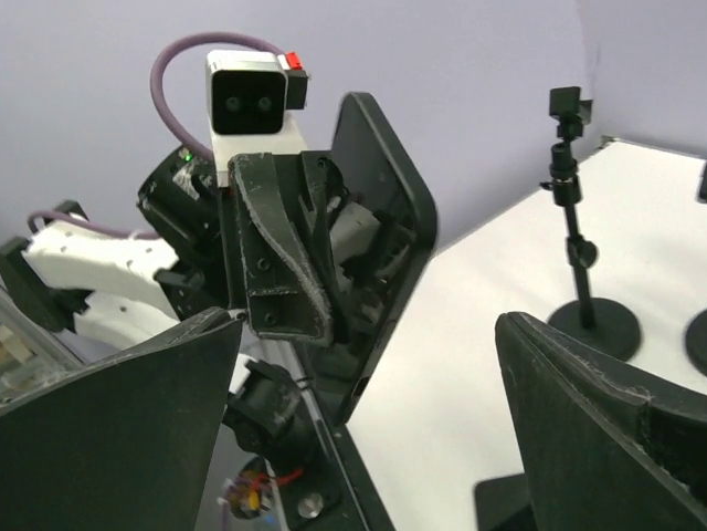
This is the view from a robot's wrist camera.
The remaining forward travel before the fingers are even with the dark phone located at (382,179) is 2.9 cm.
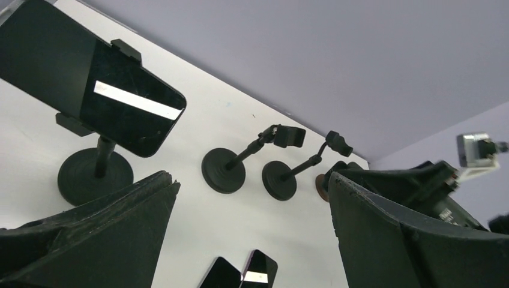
The remaining forward travel before the fingers are even with the dark phone located at (223,276) is 3.8 cm.
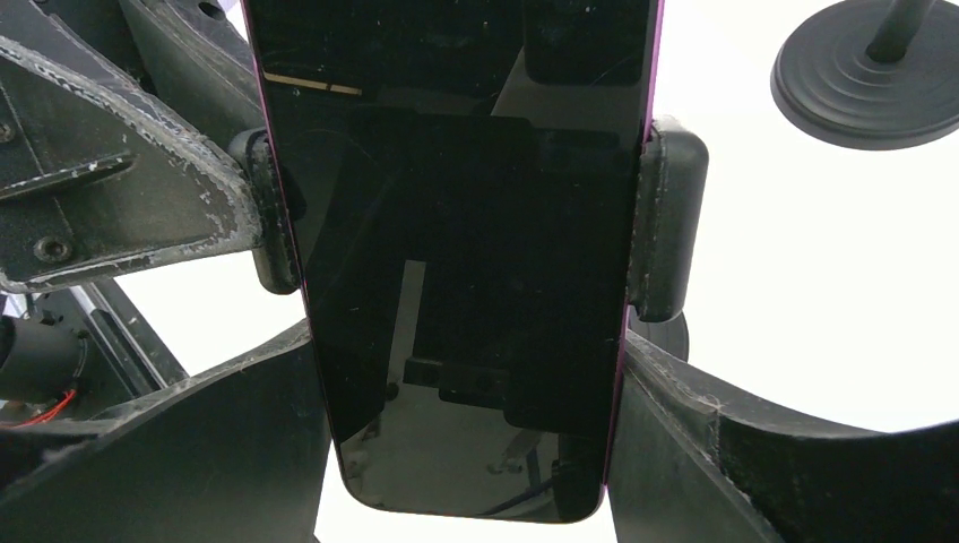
The remaining forward travel before the fingers are even with the gooseneck stand located at (867,61) is 20.7 cm.
